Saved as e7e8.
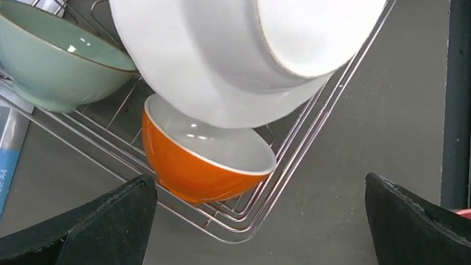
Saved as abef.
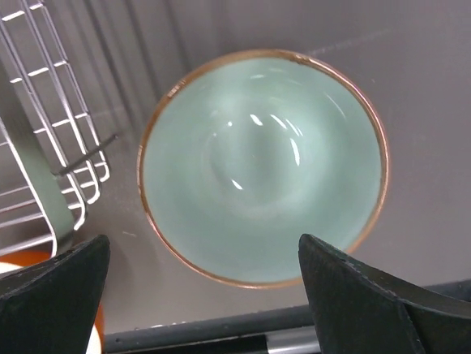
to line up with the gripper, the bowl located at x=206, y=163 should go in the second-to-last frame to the right.
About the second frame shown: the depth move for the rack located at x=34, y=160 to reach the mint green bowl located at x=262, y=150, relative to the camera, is farther
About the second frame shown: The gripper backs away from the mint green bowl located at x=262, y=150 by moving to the left.
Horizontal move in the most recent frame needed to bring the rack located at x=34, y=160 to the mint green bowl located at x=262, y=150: right.
